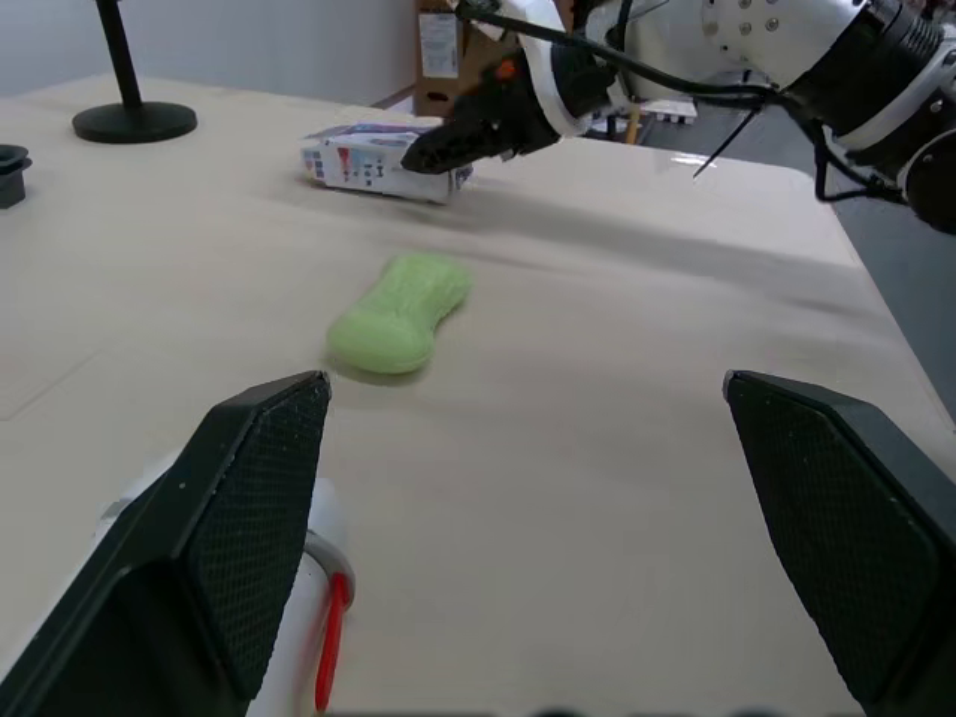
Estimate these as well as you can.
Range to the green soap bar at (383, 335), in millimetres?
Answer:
253mm.
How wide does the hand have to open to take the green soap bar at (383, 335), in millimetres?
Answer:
40mm.
